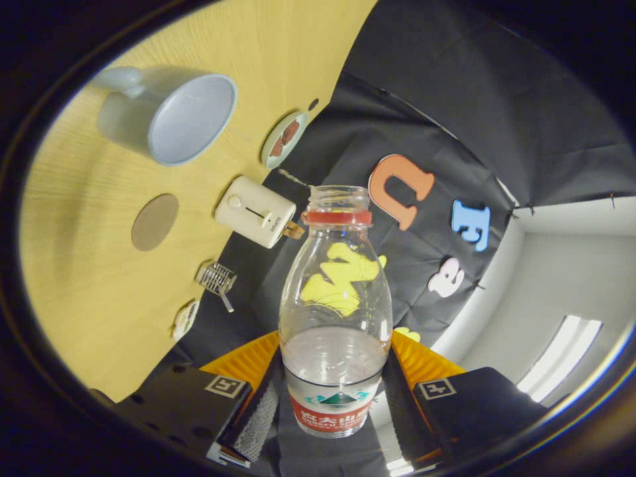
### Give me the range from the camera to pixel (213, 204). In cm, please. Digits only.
42.3

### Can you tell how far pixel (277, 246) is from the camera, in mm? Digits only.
812

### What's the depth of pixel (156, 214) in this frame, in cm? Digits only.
23.5

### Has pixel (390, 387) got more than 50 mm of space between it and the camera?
Yep

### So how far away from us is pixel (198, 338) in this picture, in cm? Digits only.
82.2

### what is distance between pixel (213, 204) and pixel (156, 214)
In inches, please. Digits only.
7.6

